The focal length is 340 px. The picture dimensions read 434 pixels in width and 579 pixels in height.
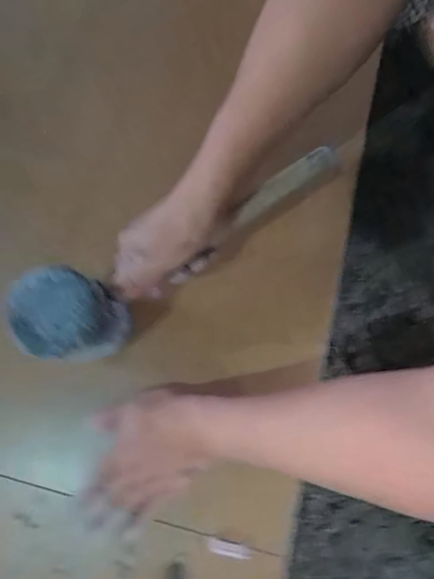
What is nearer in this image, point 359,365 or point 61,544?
point 61,544

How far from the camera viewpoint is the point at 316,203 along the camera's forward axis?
43.2 cm

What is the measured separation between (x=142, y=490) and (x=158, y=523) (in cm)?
4.0

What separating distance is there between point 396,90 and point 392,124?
1.86 inches

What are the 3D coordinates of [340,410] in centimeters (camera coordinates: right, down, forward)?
(8.6, 8.4, 23.8)

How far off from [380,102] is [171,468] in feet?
1.791

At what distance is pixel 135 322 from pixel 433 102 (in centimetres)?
52.7

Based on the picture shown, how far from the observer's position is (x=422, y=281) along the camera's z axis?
17.99 inches

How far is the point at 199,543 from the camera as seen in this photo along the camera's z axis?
0.333m

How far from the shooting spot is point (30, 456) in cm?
35.6

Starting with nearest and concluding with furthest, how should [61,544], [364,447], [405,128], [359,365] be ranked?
[364,447], [61,544], [359,365], [405,128]

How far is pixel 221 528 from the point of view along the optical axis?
33.6cm

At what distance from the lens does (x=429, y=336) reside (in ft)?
1.447

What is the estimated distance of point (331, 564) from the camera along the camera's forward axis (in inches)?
15.06

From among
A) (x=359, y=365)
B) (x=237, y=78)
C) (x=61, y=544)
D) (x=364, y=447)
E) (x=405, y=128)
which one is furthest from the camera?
(x=405, y=128)

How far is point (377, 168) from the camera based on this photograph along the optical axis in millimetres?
494

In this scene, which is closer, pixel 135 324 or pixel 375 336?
pixel 135 324

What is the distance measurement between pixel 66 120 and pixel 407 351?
0.575m

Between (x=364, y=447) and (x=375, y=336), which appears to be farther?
(x=375, y=336)

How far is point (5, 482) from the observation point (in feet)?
1.122

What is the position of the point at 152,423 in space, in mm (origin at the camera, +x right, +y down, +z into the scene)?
(-62, 130, 329)

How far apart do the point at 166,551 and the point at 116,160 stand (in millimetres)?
571

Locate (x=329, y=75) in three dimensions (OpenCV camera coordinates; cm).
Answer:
(8.6, -16.4, 26.9)
